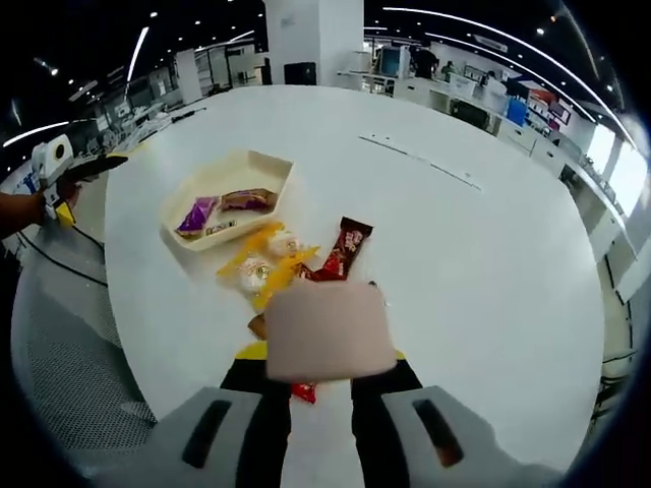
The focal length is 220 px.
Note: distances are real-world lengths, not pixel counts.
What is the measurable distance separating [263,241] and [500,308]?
0.286 meters

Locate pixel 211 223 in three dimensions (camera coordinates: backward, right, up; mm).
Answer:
(-264, -153, 32)

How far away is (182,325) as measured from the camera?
179 mm

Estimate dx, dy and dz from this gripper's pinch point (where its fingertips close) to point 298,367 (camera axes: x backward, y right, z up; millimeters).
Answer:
(67, -19, 17)

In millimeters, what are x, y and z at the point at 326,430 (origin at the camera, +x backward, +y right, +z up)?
(-124, 2, -146)

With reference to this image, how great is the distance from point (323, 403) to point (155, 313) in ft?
0.679

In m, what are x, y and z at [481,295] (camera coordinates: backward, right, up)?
(-0.192, 0.181, -0.056)

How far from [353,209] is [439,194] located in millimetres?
156

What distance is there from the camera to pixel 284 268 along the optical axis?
20.6 centimetres

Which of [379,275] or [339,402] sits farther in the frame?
[379,275]

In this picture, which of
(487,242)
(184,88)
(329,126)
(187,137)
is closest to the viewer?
(487,242)

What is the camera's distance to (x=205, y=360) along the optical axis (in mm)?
159

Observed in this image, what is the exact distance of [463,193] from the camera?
31.3 centimetres

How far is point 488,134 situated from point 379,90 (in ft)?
14.482

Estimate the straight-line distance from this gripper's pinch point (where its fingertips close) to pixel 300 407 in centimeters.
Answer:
8.1

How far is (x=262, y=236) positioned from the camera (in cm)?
23.0

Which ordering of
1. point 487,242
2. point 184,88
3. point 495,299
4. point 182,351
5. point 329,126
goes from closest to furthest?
point 182,351
point 495,299
point 487,242
point 329,126
point 184,88

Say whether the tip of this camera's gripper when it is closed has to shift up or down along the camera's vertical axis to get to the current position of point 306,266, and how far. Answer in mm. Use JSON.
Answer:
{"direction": "up", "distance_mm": 35}

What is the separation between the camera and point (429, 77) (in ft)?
9.396

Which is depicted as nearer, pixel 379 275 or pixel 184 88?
pixel 379 275

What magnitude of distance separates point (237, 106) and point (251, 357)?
1054 mm

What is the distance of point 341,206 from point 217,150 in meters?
0.367

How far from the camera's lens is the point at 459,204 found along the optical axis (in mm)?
292

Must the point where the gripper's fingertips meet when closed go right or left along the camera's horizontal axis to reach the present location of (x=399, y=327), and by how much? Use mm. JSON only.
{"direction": "right", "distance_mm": 59}

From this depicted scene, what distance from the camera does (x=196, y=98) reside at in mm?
4267

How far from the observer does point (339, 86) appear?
7.991 feet

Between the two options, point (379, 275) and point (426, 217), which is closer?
point (379, 275)
